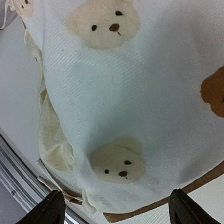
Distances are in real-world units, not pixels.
distance the point at (12, 54) to the point at (11, 71) ... 42 millimetres
farther one between the point at (53, 219) and the point at (12, 54) ... The point at (12, 54)
the point at (6, 100) distance from viewpoint ... 325 millimetres
camera proximity the point at (88, 215) vs the point at (61, 148) ... The point at (61, 148)
